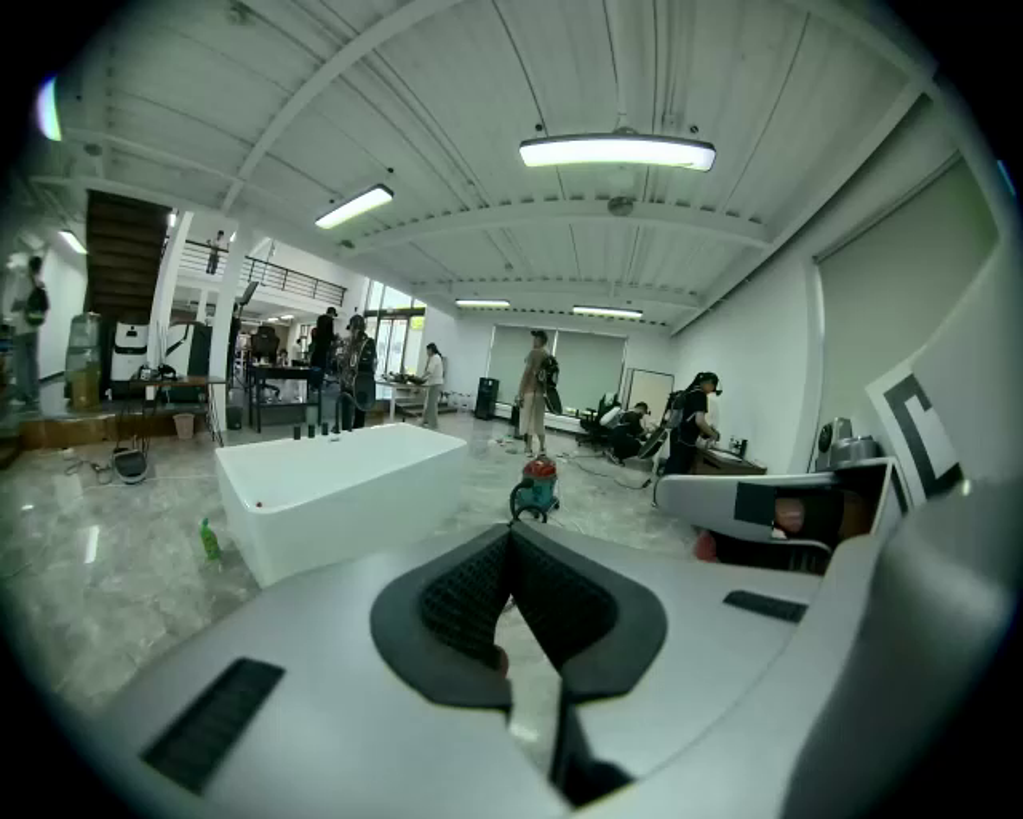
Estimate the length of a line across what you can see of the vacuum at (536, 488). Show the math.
True size ~ 37.3 cm
Endpoints: (513, 488), (555, 488)
Size in the image = 555 - 513 = 42 px
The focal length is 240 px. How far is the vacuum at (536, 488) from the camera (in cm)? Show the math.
Depth = focal length * true size / size in the image = 240 * 37.3 / 42 = 213.1 cm
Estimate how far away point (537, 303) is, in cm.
485.7
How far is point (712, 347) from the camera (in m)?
3.132
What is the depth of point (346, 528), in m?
0.928
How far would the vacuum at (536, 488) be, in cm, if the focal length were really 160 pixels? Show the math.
Depth = focal length * true size / size in the image = 160 * 37.3 / 42 = 142.1 cm
